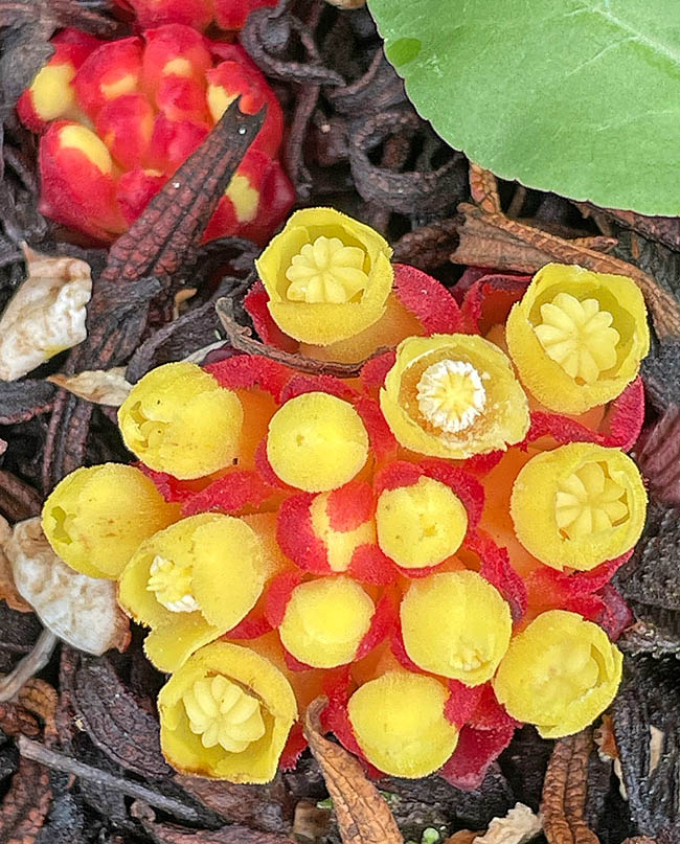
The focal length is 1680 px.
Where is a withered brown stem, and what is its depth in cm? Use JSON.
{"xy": [104, 779], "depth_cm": 13.4}
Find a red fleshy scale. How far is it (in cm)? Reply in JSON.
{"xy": [612, 424], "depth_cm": 12.3}
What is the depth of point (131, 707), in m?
0.13
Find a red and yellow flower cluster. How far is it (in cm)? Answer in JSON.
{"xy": [378, 510], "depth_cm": 11.2}
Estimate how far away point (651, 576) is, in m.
0.13
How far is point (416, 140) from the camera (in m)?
0.14
